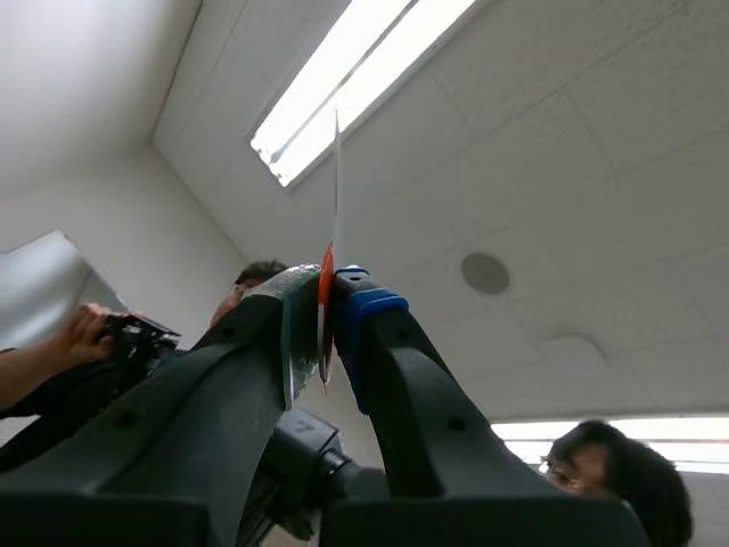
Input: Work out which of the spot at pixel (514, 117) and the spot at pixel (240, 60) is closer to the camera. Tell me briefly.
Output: The spot at pixel (514, 117), I think.
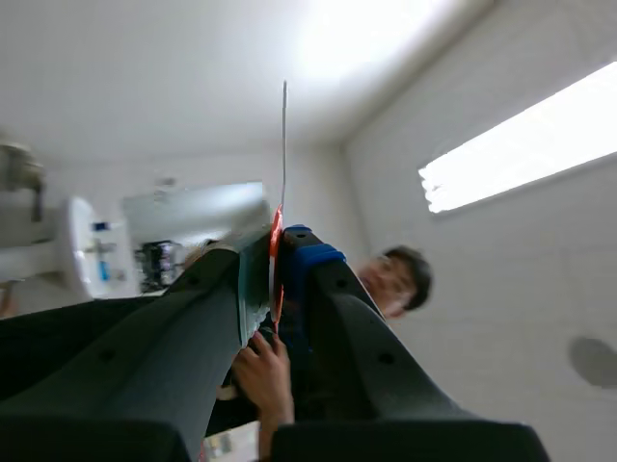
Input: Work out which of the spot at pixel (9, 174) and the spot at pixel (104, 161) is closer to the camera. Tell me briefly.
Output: The spot at pixel (9, 174), I think.
